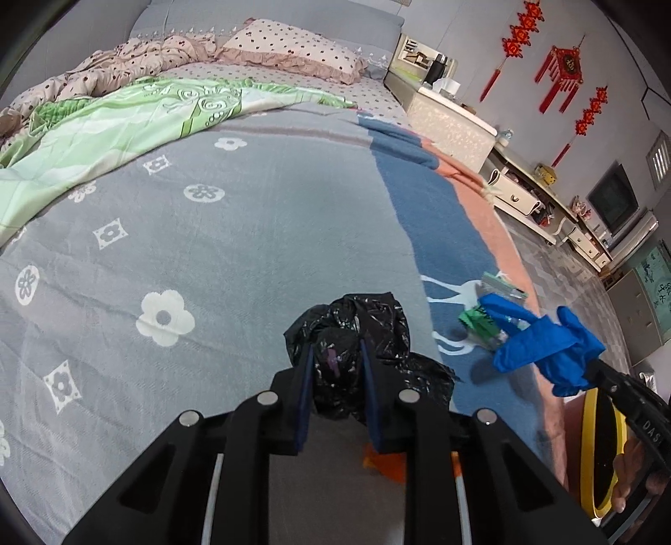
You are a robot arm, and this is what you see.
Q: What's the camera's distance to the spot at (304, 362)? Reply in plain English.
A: In this image, the depth of the spot at (304, 362) is roughly 10.2 cm.
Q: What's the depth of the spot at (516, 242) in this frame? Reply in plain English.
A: From where the picture was taken, the spot at (516, 242) is about 162.9 cm away.
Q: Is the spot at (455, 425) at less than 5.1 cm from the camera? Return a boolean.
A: false
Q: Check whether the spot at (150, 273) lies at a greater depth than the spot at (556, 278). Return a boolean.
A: false
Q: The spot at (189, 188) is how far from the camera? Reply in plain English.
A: The picture puts the spot at (189, 188) at a depth of 23.6 cm.
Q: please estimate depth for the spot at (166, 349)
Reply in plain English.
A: The spot at (166, 349) has a depth from the camera of 14.7 cm.
